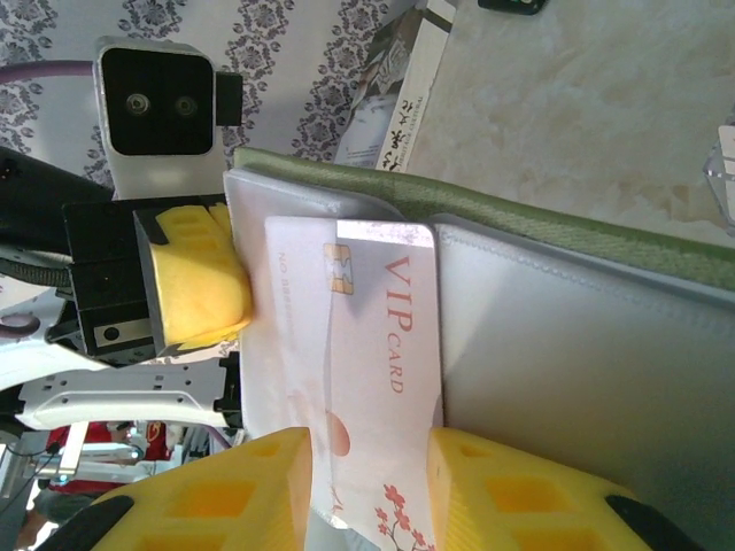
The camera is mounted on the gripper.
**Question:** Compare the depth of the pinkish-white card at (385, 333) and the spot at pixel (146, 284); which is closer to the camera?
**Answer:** Of the spot at pixel (146, 284) and the pinkish-white card at (385, 333), the one nearer the lens is the pinkish-white card at (385, 333).

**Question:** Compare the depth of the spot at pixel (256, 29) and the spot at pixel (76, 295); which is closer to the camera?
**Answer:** Of the spot at pixel (76, 295) and the spot at pixel (256, 29), the one nearer the lens is the spot at pixel (76, 295).

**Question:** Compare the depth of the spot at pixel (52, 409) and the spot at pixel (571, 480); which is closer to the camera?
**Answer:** Of the spot at pixel (571, 480) and the spot at pixel (52, 409), the one nearer the lens is the spot at pixel (571, 480).

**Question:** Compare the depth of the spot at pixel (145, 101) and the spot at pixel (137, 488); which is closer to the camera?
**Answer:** Of the spot at pixel (137, 488) and the spot at pixel (145, 101), the one nearer the lens is the spot at pixel (137, 488).

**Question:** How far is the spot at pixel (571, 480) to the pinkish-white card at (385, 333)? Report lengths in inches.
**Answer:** distance from the spot at pixel (571, 480) to the pinkish-white card at (385, 333) is roughly 1.7 inches

